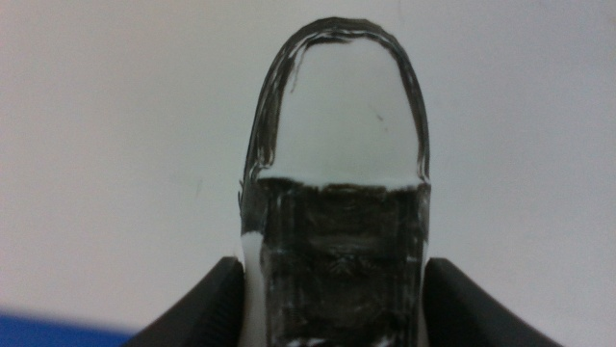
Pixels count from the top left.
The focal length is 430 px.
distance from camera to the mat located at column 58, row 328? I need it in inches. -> About 8.2 inches.
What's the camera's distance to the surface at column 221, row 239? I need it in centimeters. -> About 21.0 centimeters.
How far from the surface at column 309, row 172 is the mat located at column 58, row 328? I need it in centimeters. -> About 17.7 centimeters.
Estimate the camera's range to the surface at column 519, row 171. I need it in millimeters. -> About 214 millimeters.
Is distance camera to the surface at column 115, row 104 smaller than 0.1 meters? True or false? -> False.
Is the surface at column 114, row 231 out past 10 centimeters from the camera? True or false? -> True.
